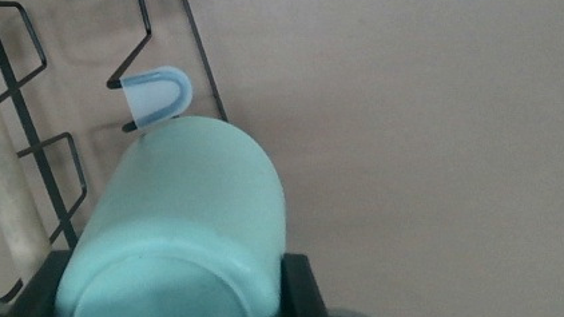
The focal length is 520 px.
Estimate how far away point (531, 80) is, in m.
0.332
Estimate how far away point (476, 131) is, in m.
0.340
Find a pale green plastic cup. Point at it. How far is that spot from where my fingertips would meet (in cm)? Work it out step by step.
Where the fingertips would meet: at (181, 277), depth: about 16.4 cm
Pale green plastic cup: at (169, 297), depth: about 12.1 cm
Forward = object depth - fingertip depth = 12.1 - 16.4 = -4.3 cm
Right of the fingertips: about 0.0 cm
Down from the fingertips: about -1.1 cm
Total distance = sqrt(forward^2 + right^2 + down^2) = sqrt((-4.3)^2 + 0.0^2 + (-1.1)^2) = 4.4 cm
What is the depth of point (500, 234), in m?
0.350
